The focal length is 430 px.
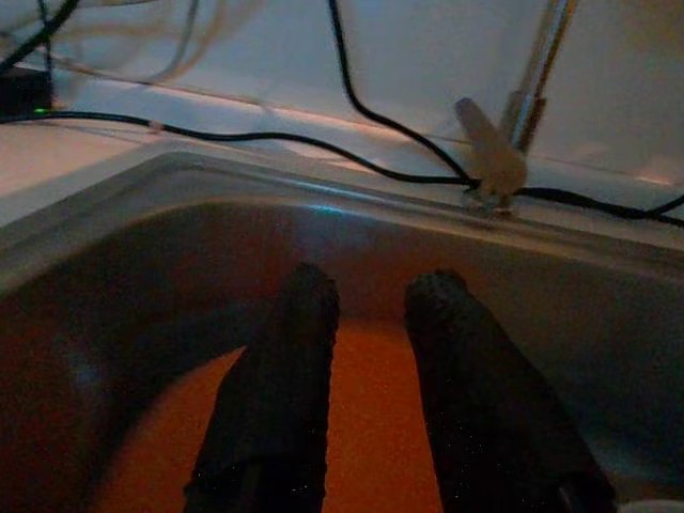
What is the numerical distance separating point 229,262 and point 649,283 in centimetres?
28.3

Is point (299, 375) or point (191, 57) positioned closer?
point (299, 375)

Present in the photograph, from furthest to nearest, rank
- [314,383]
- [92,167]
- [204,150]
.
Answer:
[204,150] → [92,167] → [314,383]

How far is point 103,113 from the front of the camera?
358 millimetres

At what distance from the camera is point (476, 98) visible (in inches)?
13.72

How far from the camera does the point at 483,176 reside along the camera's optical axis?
0.979 feet

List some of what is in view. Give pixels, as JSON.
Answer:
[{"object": "plate", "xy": [369, 429]}]

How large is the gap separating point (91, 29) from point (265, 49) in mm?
147

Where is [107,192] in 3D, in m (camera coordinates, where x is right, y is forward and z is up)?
(-0.140, 0.256, 0.035)

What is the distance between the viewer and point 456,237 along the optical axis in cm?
29.1

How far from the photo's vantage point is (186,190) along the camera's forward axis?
282 millimetres

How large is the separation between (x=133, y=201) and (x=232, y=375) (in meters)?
0.221

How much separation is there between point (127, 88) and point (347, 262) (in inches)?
10.09

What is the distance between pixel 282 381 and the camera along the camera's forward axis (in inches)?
2.47

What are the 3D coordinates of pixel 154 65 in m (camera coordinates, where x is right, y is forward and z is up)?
(-0.162, 0.370, 0.162)

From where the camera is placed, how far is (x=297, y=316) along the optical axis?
77 mm

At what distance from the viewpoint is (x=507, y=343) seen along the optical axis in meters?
0.072

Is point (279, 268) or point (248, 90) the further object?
point (248, 90)
